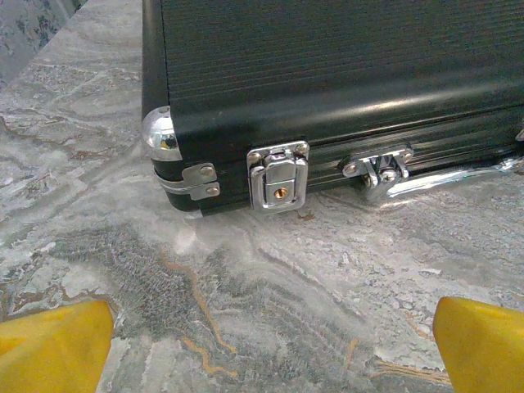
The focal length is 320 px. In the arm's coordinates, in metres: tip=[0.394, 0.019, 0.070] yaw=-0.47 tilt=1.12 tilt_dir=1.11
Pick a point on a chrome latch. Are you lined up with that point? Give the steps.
Chrome latch: at (279, 177)
Spot straight below the gripper: (272, 359)
Offset right in the picture ≈ 0.004 m
Offset up in the picture ≈ 0.064 m
Picture right, in the arm's axes = (cos(yaw), sin(yaw)) = (cos(-0.47), sin(-0.47)) = (0.892, -0.453)
Picture up, in the arm's axes = (-sin(yaw), cos(yaw)) = (0.453, 0.892)
Move = offset right × picture right + offset up × picture up = 0.004 × (0.892, -0.453) + 0.064 × (0.453, 0.892) = (0.033, 0.055) m
Goal = tip + move = (0.394, 0.019) + (0.033, 0.055) = (0.427, 0.074) m
Distance to move = √(0.033² + 0.055²) = 0.064 m
Lined up (within 0.02 m)? 0.064 ≥ 0.02, so no
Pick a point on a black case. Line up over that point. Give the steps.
Black case: at (327, 82)
Spot straight below the gripper: (272, 359)
Offset right in the picture ≈ 0.024 m
Offset up in the picture ≈ 0.091 m
Picture right, in the arm's axes = (cos(yaw), sin(yaw)) = (cos(-0.47), sin(-0.47)) = (0.892, -0.453)
Picture up, in the arm's axes = (-sin(yaw), cos(yaw)) = (0.453, 0.892)
Move = offset right × picture right + offset up × picture up = 0.024 × (0.892, -0.453) + 0.091 × (0.453, 0.892) = (0.063, 0.070) m
Goal = tip + move = (0.394, 0.019) + (0.063, 0.070) = (0.457, 0.089) m
Distance to move = √(0.063² + 0.070²) = 0.094 m
Lined up before moving (within 0.02 m)? 0.094 ≥ 0.02, so no
